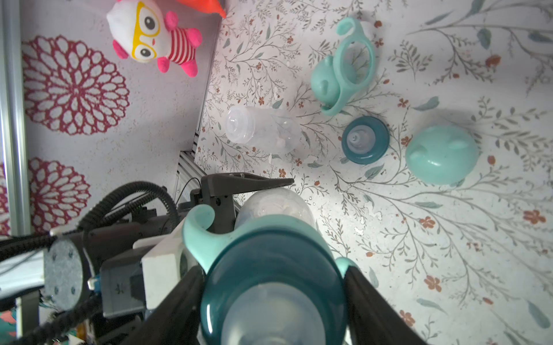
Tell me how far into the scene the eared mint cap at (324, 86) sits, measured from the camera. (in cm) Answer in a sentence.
Looking through the camera, the eared mint cap at (324, 86) is about 29.0 centimetres away.
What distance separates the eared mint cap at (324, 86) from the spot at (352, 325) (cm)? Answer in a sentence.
The Euclidean distance from the eared mint cap at (324, 86) to the spot at (352, 325) measures 27.5 centimetres.
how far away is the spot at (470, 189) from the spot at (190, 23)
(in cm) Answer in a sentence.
Measured point to point, the spot at (190, 23) and the spot at (470, 189) are 66.1 centimetres apart.
